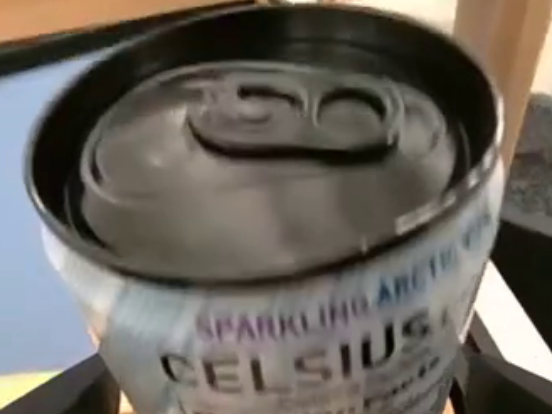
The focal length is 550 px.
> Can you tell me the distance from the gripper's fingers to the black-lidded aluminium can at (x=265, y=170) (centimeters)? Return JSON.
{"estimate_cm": 5.0}
